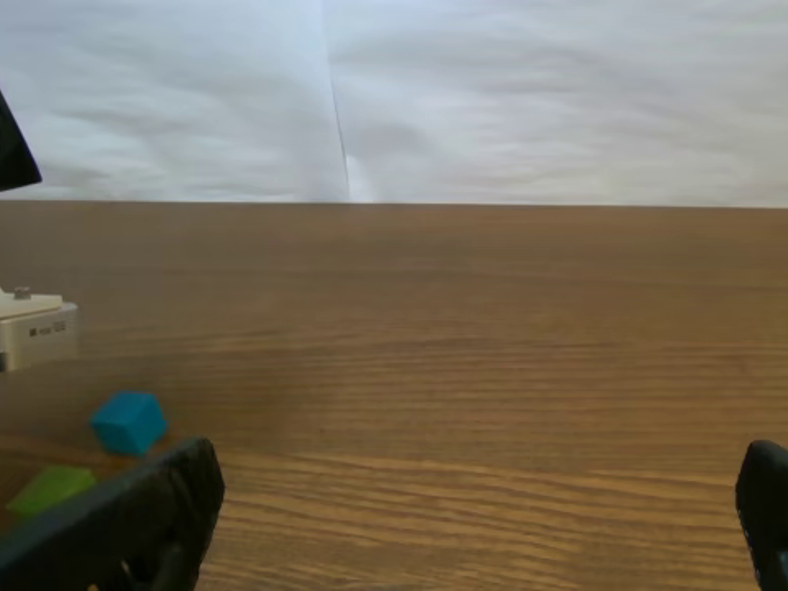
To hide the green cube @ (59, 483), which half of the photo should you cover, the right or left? left
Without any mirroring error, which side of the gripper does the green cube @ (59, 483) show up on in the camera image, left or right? left
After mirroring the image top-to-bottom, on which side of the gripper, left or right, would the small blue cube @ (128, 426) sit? left
